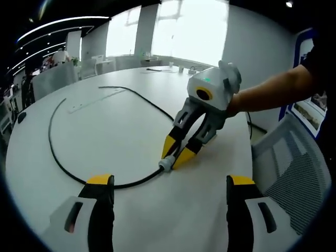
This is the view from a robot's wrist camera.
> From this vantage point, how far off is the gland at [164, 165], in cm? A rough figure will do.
19
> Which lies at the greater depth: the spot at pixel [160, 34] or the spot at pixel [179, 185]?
spot at pixel [160, 34]
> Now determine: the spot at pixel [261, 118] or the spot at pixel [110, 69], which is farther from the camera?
spot at pixel [110, 69]
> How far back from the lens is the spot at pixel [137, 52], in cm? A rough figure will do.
261
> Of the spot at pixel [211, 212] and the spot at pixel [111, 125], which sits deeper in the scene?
spot at pixel [111, 125]
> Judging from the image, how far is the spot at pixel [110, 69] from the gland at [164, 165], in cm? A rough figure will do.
367
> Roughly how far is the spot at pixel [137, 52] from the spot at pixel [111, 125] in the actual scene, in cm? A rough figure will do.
329
